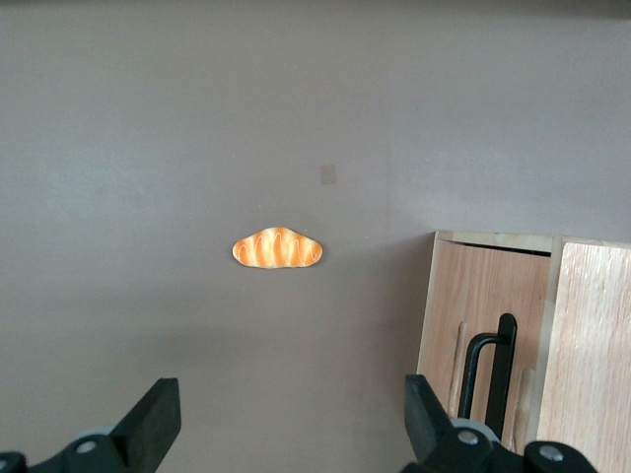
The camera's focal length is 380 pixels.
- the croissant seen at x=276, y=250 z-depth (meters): 0.573
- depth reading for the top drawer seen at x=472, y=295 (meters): 0.440
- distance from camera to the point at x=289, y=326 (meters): 0.613
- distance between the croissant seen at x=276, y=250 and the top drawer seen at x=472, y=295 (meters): 0.279
